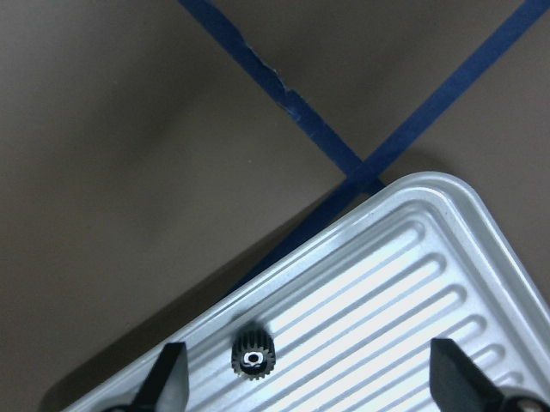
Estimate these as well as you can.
* **pixel (308, 196) distance from lens:** 19.0 centimetres
* **Euclidean distance pixel (341, 13) to pixel (222, 65):** 5.7 centimetres
* **line length pixel (70, 219) to pixel (308, 196):** 11.5 centimetres
* **camera range to pixel (341, 13):** 17.3 centimetres
* **sensor-to-pixel (351, 27) distance:** 17.4 centimetres
* **estimated depth of pixel (427, 50):** 17.6 centimetres
* **depth reading for pixel (70, 219):** 19.2 centimetres
